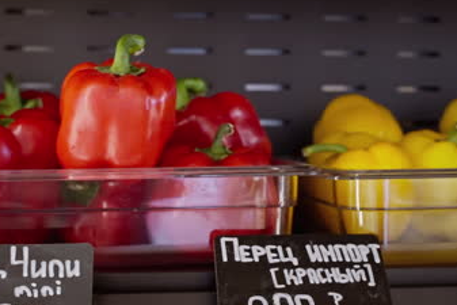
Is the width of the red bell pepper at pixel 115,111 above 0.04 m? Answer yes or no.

yes

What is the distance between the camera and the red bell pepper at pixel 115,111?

about 0.863 m

